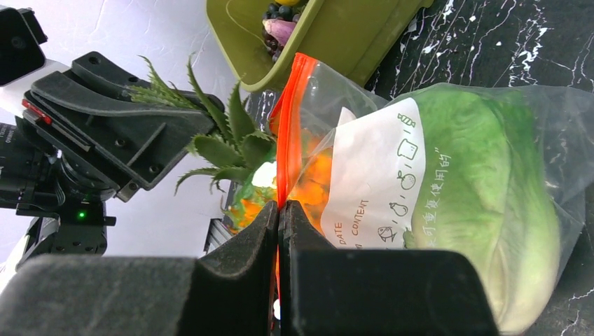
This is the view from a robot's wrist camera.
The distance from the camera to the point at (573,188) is 25.7 cm.
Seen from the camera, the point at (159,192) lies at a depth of 71.8 cm.
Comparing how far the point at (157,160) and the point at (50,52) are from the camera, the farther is the point at (50,52).
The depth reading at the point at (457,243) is 19.6 cm.
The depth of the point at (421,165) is 17.2 cm.
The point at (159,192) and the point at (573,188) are 72.9 cm apart.
